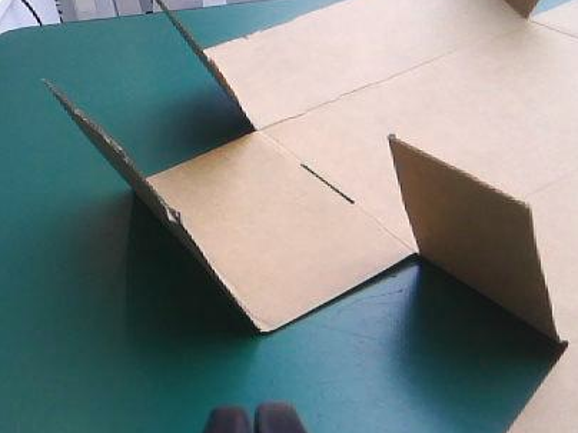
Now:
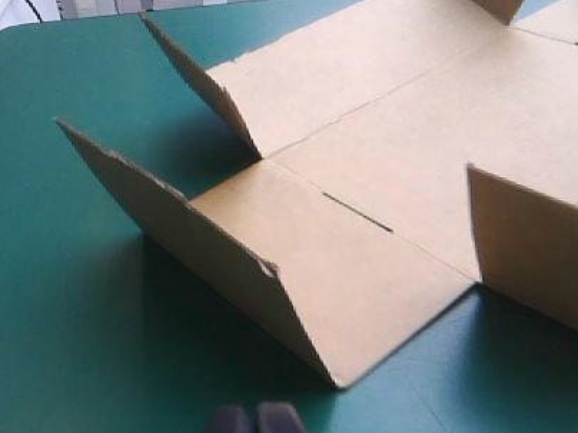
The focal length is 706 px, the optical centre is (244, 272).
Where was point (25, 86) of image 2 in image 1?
[26, 87]
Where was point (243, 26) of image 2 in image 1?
[245, 24]
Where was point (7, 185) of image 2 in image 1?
[10, 185]
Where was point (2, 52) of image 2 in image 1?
[3, 53]
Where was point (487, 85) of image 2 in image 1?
[491, 79]
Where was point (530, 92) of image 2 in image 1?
[535, 86]
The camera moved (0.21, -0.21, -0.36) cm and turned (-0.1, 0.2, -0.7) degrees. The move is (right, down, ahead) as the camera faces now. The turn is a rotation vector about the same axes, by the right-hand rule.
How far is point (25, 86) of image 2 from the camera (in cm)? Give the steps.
In image 1: (26, 87)
Lens distortion: small
With the camera's turn undone = (26, 87) rotated by (0.1, -0.2, 0.7) degrees = (25, 83)
Shift in y = 83 - 86 = -3 px, too small to triangulate
Depth by eye: about 63.0 cm
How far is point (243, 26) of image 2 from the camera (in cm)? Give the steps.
In image 1: (245, 24)
Lens distortion: small
With the camera's turn undone = (245, 24) rotated by (0.1, -0.2, 0.7) degrees = (246, 23)
Shift in x = 246 - 243 = 3 px, too small to triangulate
Depth by eye: about 67.7 cm
